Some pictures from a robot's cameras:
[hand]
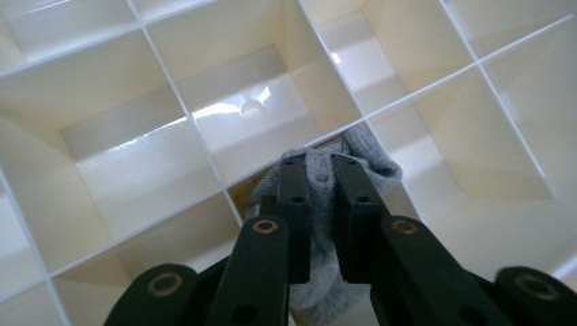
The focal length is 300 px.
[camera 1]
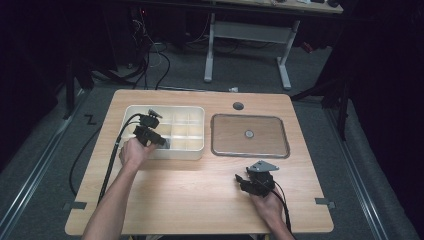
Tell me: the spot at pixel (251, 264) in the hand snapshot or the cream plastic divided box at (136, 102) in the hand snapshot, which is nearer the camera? The spot at pixel (251, 264) in the hand snapshot, by the look of it.
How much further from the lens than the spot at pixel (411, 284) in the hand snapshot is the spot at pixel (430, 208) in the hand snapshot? By about 179 mm.
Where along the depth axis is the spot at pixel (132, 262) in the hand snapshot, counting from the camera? Roughly 187 mm.
